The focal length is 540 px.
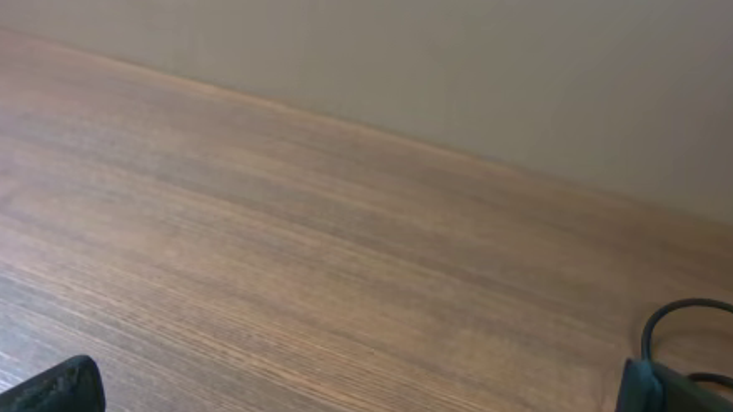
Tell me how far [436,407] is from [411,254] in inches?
5.76

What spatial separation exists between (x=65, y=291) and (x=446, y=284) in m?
0.257

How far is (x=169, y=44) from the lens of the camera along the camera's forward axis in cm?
67.6

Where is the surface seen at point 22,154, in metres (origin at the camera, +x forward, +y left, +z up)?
(0.470, 0.301, 0.045)

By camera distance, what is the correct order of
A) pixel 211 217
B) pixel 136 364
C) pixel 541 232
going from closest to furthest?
1. pixel 136 364
2. pixel 211 217
3. pixel 541 232

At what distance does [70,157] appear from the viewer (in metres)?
0.480

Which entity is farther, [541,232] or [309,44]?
[309,44]

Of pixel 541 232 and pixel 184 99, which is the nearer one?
pixel 541 232

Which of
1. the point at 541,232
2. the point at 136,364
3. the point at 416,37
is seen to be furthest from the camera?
the point at 416,37

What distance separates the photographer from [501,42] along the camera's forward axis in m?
0.554

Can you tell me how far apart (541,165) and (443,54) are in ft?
0.544

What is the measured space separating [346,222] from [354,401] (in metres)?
0.180

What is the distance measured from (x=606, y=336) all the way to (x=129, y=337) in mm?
316

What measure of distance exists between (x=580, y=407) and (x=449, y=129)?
0.359 m

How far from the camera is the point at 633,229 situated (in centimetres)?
52.4

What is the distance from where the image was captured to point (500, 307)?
393 millimetres

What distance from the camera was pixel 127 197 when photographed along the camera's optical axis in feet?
1.444

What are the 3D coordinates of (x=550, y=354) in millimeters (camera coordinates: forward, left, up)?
(361, -122, -98)

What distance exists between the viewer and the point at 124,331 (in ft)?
1.056

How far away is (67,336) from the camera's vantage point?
31.2 centimetres

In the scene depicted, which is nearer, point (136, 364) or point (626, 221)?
point (136, 364)

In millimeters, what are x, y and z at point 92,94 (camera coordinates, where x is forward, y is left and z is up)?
(604, 308, 126)

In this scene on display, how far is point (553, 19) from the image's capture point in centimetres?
52.9
